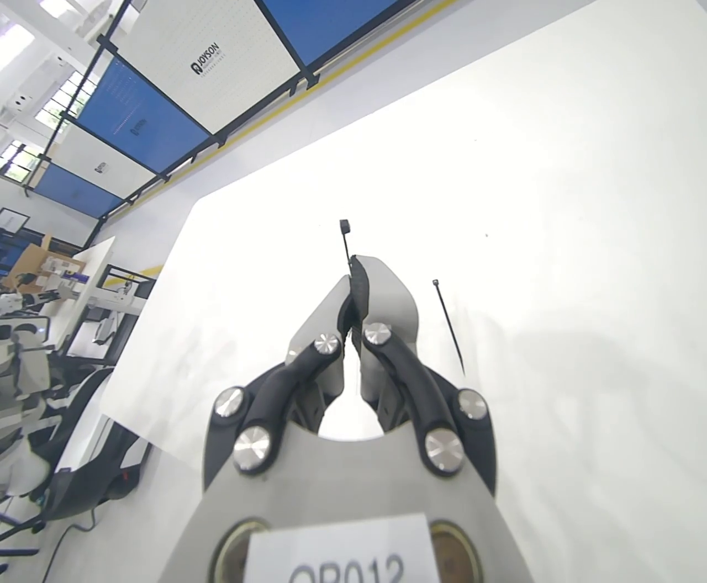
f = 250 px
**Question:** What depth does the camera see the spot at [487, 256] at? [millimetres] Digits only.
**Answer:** 245

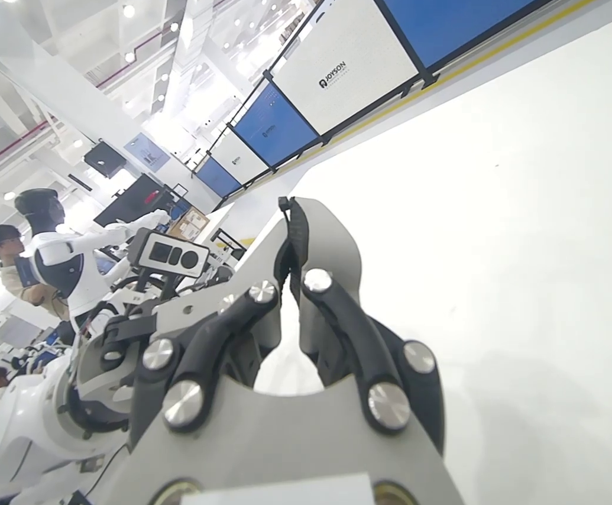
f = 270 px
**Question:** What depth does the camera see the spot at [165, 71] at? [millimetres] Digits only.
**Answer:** 4450

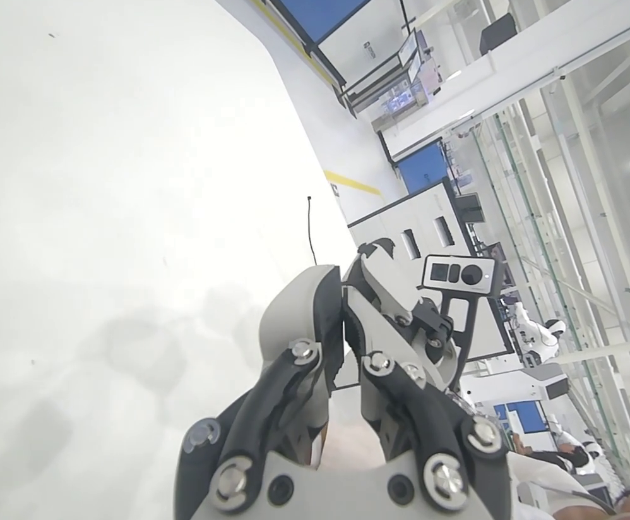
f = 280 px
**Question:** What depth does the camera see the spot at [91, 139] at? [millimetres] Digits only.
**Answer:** 219

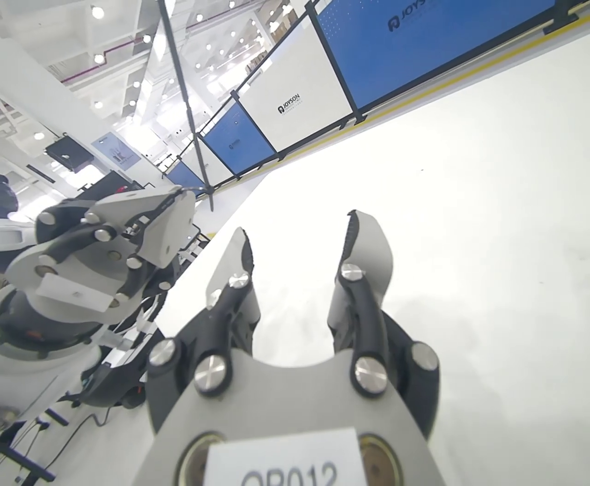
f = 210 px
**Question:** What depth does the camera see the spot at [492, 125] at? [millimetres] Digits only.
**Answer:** 270

